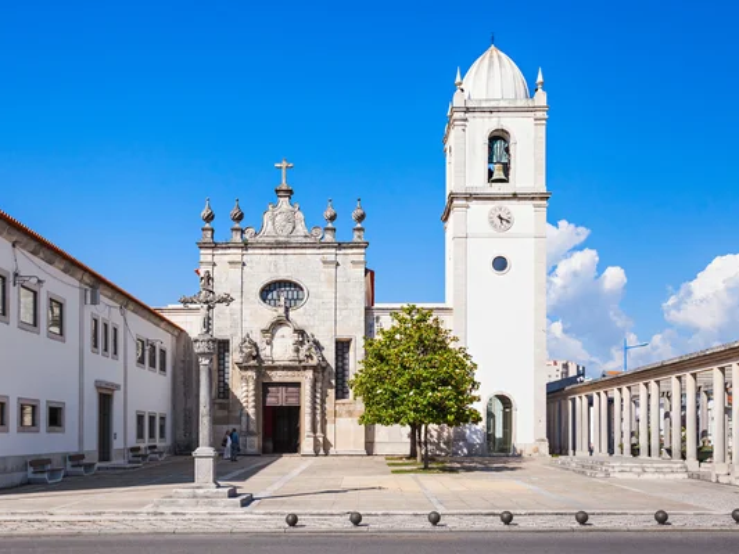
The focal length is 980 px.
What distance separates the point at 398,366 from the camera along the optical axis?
3572 cm

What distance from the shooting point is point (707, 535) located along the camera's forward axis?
16473mm

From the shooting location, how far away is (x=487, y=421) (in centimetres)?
4568

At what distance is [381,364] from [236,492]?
51.8 ft

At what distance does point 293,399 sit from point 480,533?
30425 millimetres

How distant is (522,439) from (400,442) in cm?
572

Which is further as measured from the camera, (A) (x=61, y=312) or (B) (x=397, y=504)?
(A) (x=61, y=312)

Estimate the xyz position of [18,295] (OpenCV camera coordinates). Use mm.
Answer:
(-9590, 512, 26747)

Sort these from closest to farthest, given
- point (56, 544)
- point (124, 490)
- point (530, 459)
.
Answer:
point (56, 544)
point (124, 490)
point (530, 459)

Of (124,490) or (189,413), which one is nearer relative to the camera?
(124,490)

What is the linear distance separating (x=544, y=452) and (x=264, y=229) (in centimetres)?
1708

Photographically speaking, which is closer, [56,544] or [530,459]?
[56,544]

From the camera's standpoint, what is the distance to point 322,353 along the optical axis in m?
46.8

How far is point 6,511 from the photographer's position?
1885 cm

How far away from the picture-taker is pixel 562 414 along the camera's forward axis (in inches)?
2233

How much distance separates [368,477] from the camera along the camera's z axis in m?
30.9

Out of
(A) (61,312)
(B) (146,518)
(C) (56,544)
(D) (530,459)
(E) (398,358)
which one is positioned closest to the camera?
(C) (56,544)

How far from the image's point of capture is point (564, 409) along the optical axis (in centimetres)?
5604

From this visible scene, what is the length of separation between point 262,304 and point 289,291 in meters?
1.42

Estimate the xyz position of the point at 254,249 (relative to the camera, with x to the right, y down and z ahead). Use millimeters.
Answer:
(-5613, -1319, 47762)

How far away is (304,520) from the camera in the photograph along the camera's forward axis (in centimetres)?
1836

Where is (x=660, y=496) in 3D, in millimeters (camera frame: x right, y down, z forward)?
(7031, 5307, 23681)

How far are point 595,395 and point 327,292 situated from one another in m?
13.9
